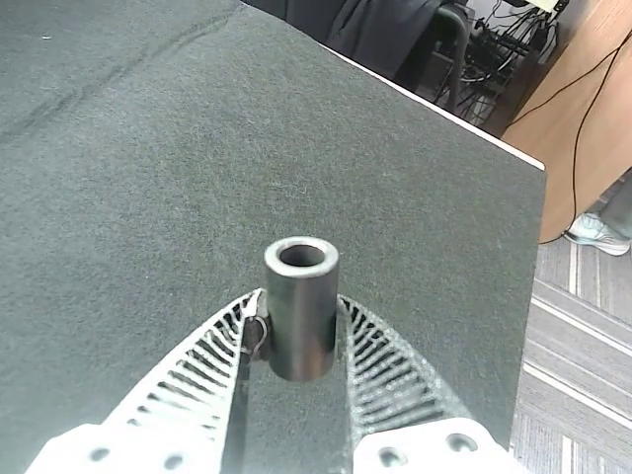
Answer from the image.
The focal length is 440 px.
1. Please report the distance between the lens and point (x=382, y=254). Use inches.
about 10.9 in
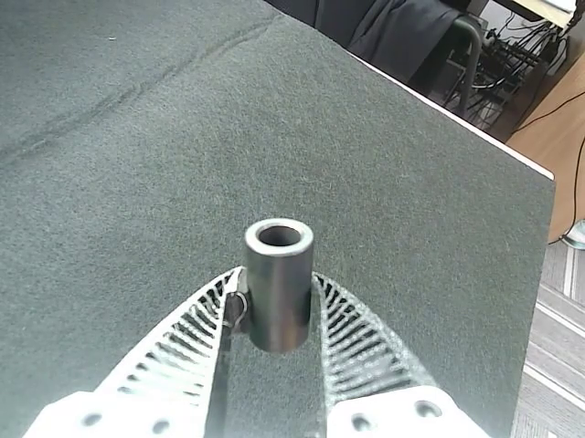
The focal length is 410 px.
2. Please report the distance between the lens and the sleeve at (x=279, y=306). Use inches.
about 4.3 in
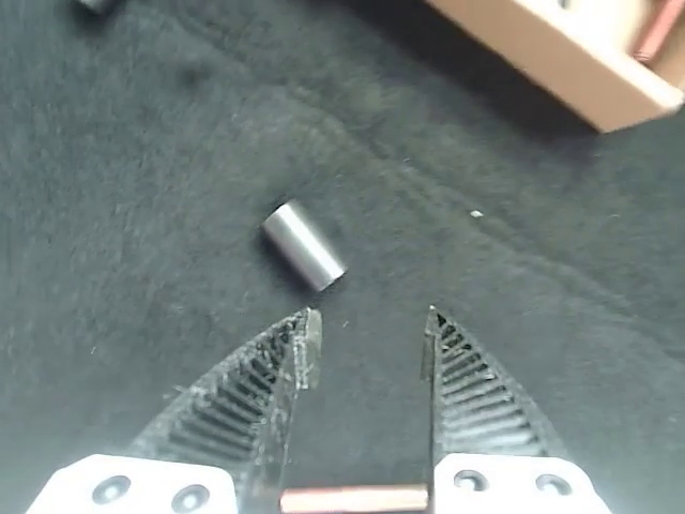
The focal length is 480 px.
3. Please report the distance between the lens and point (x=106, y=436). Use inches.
about 8.0 in
